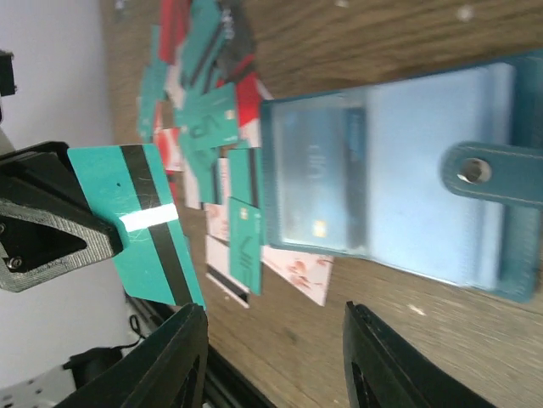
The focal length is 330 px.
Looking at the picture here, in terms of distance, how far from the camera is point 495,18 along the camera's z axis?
0.140 metres

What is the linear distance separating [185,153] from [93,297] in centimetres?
52.6

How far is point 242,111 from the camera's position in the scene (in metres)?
0.293

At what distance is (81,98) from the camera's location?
665mm

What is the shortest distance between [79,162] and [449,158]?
0.167m

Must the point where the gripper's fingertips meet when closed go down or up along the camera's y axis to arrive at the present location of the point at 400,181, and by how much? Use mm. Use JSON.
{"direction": "up", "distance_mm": 46}

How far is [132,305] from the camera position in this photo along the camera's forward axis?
0.718 meters

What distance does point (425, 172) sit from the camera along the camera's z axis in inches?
6.27

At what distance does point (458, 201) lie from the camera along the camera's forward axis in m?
0.149

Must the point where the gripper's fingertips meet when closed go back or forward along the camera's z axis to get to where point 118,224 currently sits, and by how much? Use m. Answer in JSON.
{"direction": "forward", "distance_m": 0.064}

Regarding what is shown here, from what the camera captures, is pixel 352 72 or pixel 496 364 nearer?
pixel 496 364

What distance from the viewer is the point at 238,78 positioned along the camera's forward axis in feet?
0.951

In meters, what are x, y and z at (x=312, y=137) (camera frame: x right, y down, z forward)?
(0.027, -0.042, 0.211)

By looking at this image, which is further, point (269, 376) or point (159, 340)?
point (269, 376)

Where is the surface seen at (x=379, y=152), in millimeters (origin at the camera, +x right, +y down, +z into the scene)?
(59, -28, 179)

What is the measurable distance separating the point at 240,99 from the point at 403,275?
7.73 inches

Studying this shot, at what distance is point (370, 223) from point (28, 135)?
2.250 feet

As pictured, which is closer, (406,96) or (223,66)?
(406,96)

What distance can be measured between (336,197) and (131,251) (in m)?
0.121

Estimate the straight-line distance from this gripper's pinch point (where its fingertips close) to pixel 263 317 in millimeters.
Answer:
233

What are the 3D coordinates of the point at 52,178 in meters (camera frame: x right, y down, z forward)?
(-0.116, -0.014, 0.175)

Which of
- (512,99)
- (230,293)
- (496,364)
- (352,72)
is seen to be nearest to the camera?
(512,99)

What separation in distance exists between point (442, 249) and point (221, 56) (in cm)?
25.0

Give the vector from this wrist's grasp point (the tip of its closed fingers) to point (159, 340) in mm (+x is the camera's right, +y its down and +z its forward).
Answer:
(-25, -6, -26)

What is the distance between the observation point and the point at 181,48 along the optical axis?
1.195 feet

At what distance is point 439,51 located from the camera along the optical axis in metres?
0.159

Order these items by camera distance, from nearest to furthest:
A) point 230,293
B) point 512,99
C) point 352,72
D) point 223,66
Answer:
point 512,99
point 352,72
point 223,66
point 230,293
